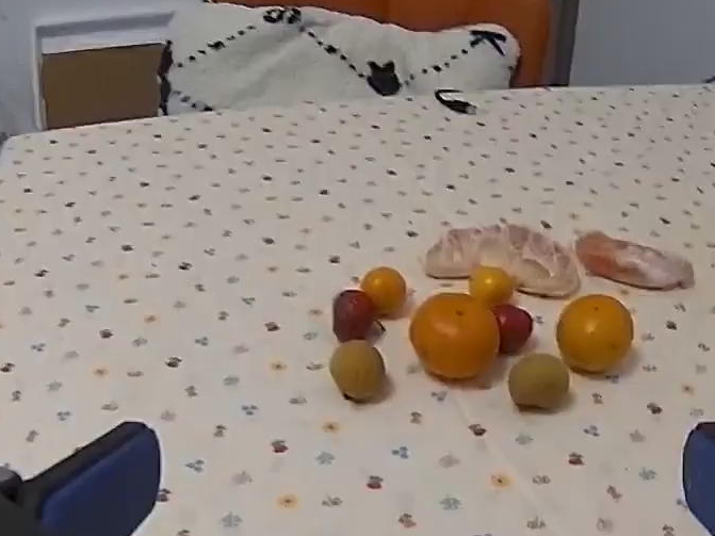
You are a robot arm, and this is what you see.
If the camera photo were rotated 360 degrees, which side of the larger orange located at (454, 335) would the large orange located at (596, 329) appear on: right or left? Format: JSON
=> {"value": "right"}
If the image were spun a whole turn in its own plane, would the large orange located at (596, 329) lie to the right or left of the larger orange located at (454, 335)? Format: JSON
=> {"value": "right"}
